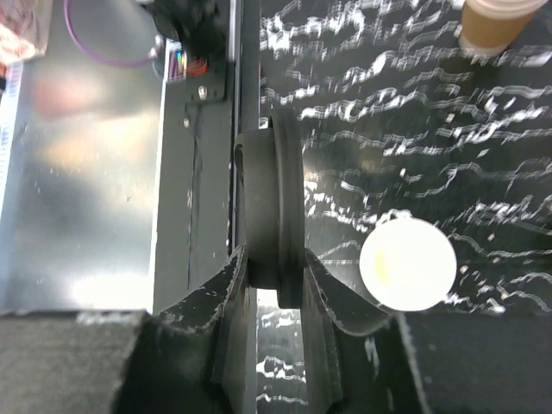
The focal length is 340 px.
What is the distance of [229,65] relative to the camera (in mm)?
527

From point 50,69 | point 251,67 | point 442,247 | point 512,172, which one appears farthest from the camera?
point 50,69

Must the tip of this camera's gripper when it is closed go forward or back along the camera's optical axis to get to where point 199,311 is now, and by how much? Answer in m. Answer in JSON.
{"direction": "back", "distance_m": 0.070}

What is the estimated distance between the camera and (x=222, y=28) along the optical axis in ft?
1.746

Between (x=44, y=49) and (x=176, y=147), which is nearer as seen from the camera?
(x=176, y=147)

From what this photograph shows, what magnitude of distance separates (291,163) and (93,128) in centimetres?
59.6

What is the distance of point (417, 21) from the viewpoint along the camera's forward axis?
459mm

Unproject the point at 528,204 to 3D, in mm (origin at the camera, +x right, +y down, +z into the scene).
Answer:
(287, -7, 385)

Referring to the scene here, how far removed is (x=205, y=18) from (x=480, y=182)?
0.426 meters

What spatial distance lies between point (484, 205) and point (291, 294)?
365 millimetres

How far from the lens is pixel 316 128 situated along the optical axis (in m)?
0.475

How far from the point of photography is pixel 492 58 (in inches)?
16.66

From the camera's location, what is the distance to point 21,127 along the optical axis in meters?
0.646

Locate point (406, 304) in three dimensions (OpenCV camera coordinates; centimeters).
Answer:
(12.1, 8.9, 31.9)

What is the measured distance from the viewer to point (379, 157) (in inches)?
17.45

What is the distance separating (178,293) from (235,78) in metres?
0.335

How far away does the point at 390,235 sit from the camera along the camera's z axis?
1.093 ft

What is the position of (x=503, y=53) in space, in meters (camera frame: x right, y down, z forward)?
(0.282, -0.198, 0.421)

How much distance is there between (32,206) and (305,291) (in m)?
0.670

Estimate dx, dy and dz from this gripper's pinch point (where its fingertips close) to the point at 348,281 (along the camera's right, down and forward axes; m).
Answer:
(0.090, 0.070, 0.278)

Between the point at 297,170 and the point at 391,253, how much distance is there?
0.807 ft

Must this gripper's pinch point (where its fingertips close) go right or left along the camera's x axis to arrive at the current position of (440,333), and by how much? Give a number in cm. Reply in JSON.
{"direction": "right", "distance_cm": 1.8}

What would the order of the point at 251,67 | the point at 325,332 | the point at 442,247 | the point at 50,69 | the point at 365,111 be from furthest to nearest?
1. the point at 50,69
2. the point at 251,67
3. the point at 365,111
4. the point at 442,247
5. the point at 325,332

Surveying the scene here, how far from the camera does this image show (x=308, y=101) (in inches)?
19.12

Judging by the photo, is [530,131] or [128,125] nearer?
[530,131]

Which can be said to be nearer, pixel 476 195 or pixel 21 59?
pixel 476 195

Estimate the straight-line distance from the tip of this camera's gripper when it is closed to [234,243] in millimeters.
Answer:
343
